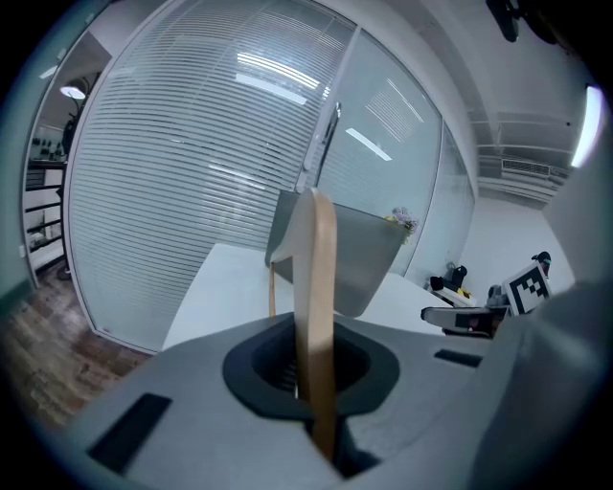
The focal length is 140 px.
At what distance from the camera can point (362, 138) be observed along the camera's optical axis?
0.597 m

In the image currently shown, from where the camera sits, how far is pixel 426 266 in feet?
4.143

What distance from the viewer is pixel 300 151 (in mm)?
523

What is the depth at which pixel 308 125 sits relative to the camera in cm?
50.1

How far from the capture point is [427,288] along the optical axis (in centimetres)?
139.9

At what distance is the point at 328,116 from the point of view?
50.7 centimetres

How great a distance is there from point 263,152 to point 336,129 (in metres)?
0.344

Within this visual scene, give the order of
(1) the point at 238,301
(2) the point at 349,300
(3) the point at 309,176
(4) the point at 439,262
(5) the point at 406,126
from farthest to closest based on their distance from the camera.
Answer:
(4) the point at 439,262 → (5) the point at 406,126 → (3) the point at 309,176 → (2) the point at 349,300 → (1) the point at 238,301

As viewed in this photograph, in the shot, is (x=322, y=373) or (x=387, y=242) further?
(x=387, y=242)

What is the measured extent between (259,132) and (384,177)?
673 millimetres

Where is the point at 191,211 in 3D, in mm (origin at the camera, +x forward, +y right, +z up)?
(438, -412, 111)

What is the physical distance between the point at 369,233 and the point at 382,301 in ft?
1.023

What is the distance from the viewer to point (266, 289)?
33.3 centimetres

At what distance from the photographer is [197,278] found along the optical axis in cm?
27.0

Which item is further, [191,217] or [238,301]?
[191,217]

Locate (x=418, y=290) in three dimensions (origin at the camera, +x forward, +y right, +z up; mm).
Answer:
(717, 677, -288)

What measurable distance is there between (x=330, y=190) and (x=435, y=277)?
1725mm

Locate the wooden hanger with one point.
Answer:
[316,315]
